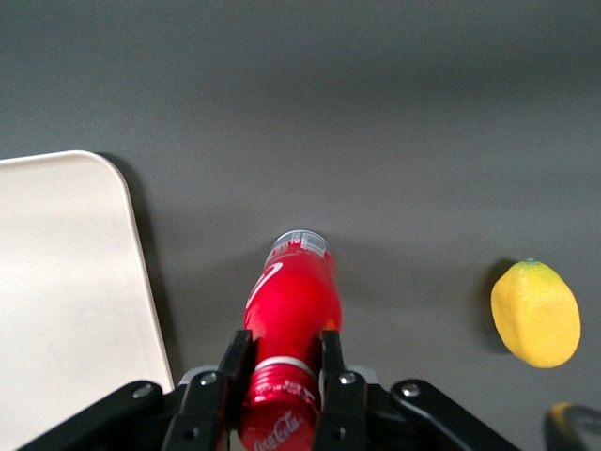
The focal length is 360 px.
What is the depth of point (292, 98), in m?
0.274
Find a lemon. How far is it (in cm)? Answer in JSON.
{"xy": [532, 303], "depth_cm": 25.7}
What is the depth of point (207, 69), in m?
0.272
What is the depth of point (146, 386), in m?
0.107
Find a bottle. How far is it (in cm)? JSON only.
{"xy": [293, 304], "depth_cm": 15.9}
